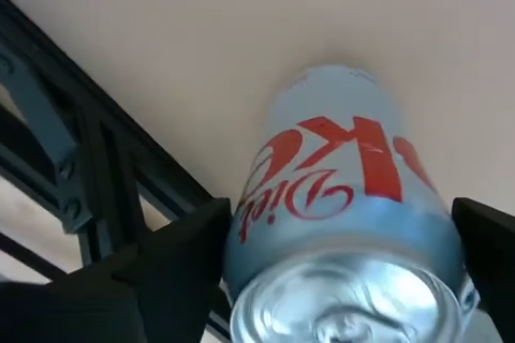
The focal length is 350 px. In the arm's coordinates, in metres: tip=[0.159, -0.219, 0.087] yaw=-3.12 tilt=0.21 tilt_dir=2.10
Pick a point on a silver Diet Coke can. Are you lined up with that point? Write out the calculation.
Silver Diet Coke can: at (338, 214)
Spot straight below the gripper: (341, 213)
Offset right in the image ≈ -0.007 m
Offset up in the image ≈ 0.023 m
Image right, in the arm's axes = (cos(yaw), sin(yaw)) = (cos(-3.12), sin(-3.12)) = (-1.000, -0.022)
Image up, in the arm's axes = (-sin(yaw), cos(yaw)) = (0.022, -1.000)
Move = offset right · image right + offset up · image up = -0.007 · (-1.000, -0.022) + 0.023 · (0.022, -1.000) = (0.008, -0.023) m
New position = tip + move = (0.159, -0.219) + (0.008, -0.023) = (0.167, -0.242) m
Distance to move = √(0.008² + (-0.023)²) = 0.024 m
Lined up (within 0.02 m)? 0.024 ≥ 0.02, so no
